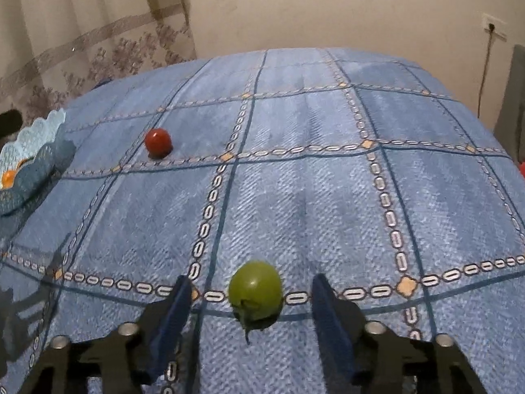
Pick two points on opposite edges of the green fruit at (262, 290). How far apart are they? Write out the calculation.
Real size ≈ 2.8 cm
Edges: (232, 307), (281, 280)
Size in pixels = sqrt((281 - 232)^2 + (307 - 280)^2) = 56 px
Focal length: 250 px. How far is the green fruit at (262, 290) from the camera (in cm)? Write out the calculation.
Depth = focal length * real size / size in pixels = 250 * 2.8 / 56 = 12.5 cm
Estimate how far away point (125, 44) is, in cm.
61.8
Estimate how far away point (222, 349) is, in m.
0.117
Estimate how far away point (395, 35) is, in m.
0.769
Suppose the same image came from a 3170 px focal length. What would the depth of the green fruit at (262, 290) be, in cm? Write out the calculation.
Depth = focal length * real size / size in pixels = 3170 * 2.8 / 56 = 158.5 cm
